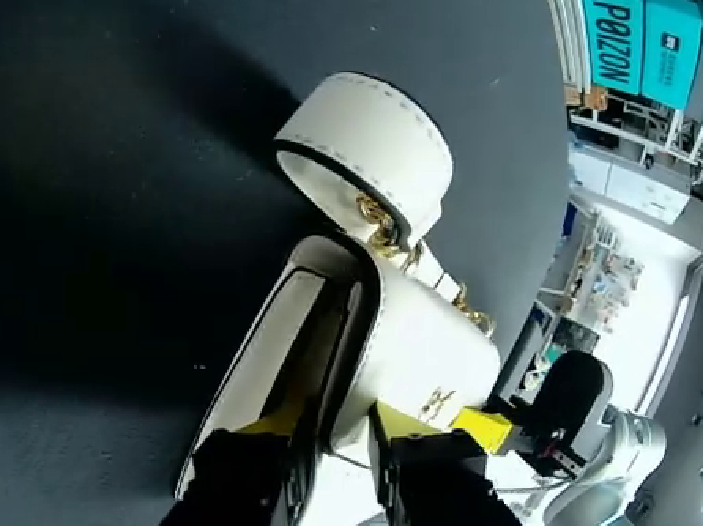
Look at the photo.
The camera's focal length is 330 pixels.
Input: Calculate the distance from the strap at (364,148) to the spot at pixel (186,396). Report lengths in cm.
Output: 9.5
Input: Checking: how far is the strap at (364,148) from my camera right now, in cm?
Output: 7.1
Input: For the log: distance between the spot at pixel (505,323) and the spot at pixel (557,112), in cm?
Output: 30.8
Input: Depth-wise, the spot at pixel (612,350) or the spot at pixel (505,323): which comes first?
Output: spot at pixel (505,323)
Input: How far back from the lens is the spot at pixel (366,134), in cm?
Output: 7.1
